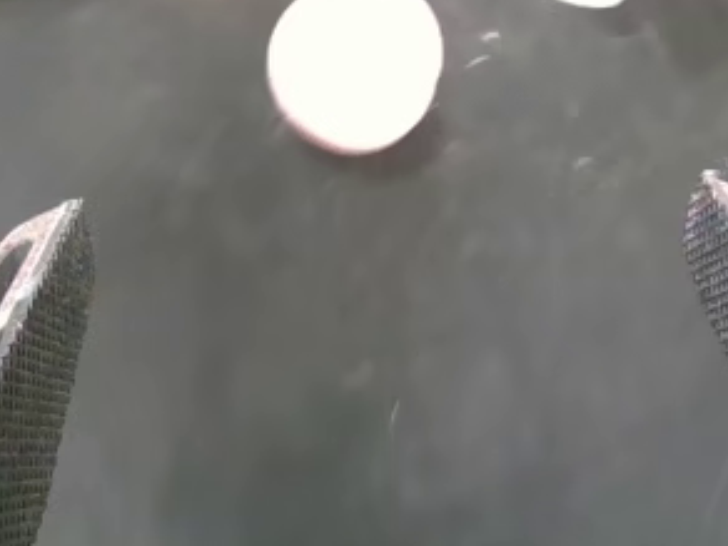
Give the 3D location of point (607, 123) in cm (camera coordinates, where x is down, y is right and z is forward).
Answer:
(-6.8, 11.0, 36.8)

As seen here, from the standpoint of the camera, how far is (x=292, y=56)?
0.31 meters

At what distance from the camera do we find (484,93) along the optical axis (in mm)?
358

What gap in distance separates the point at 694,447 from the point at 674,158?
129mm

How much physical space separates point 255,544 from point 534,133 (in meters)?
0.21

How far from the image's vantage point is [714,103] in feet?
1.26

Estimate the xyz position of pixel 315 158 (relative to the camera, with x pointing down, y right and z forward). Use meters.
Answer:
(-0.047, -0.020, 0.331)

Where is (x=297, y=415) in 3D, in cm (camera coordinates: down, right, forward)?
(5.1, -2.4, 29.1)

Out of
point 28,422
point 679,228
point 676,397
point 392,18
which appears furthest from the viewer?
point 679,228

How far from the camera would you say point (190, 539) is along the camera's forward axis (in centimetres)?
26.7

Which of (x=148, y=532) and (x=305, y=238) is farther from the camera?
(x=305, y=238)

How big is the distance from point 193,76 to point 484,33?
135mm

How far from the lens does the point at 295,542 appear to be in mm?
275

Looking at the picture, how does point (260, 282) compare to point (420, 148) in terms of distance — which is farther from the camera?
point (420, 148)

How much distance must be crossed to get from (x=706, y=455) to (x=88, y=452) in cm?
23.6

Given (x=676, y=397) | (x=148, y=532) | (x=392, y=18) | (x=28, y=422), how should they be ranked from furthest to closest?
1. (x=676, y=397)
2. (x=392, y=18)
3. (x=148, y=532)
4. (x=28, y=422)

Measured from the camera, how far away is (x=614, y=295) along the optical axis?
34.0 cm

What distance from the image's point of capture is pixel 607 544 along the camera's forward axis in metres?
0.30

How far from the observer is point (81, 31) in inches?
12.89

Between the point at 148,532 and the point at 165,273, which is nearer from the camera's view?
the point at 148,532

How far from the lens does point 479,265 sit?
329mm

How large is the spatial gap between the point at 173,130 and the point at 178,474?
0.14 metres
